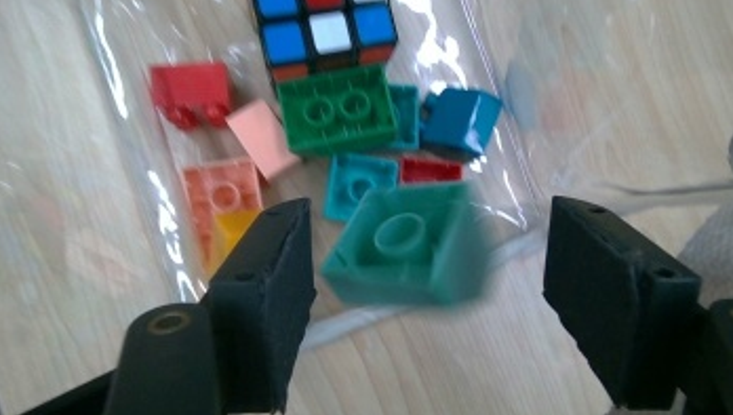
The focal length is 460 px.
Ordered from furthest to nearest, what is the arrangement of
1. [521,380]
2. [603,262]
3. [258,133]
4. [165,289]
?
[521,380] > [165,289] > [258,133] > [603,262]

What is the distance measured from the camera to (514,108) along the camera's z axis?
10.04 inches

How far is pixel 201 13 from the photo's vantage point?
234mm

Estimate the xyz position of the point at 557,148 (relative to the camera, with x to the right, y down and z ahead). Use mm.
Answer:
(110, -34, 257)

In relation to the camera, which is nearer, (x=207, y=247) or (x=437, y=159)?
(x=207, y=247)

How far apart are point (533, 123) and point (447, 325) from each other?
0.405ft

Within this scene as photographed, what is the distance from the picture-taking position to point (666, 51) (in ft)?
0.893

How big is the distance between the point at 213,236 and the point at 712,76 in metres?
0.311

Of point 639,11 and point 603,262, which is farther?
point 639,11

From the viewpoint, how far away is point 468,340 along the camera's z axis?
0.798ft

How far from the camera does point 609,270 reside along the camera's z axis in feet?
0.243

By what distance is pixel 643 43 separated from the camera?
27.0cm

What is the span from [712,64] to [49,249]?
1.272 ft

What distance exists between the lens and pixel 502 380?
0.802ft

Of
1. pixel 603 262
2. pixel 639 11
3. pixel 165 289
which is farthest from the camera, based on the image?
pixel 639 11

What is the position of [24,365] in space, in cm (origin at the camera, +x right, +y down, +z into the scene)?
(-15.4, 7.1, 21.5)

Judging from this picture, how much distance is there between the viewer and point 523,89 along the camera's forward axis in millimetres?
257

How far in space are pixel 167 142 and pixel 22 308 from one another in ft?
0.322

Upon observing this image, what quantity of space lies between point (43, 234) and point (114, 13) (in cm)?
11.1

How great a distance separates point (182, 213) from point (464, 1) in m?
0.190

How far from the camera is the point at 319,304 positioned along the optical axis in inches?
9.16

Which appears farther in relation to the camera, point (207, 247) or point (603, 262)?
point (207, 247)

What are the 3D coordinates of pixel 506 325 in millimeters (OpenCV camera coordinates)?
(76, 64, 246)
